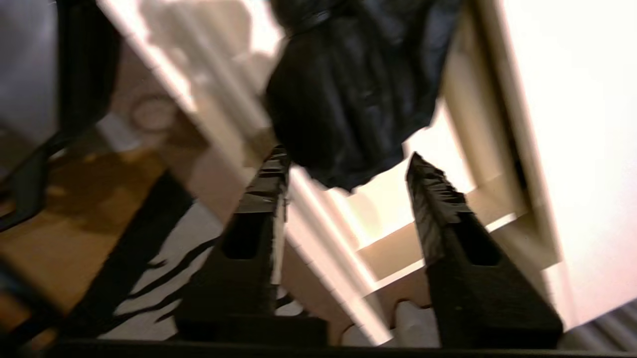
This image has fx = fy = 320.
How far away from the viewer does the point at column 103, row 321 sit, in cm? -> Roughly 78.3 cm from the viewpoint.
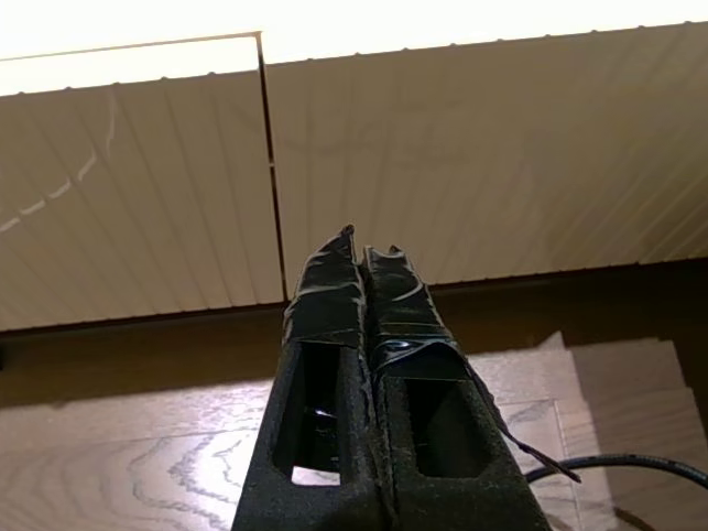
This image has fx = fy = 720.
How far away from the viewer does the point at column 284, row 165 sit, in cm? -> Roughly 41.3 cm from the viewpoint.
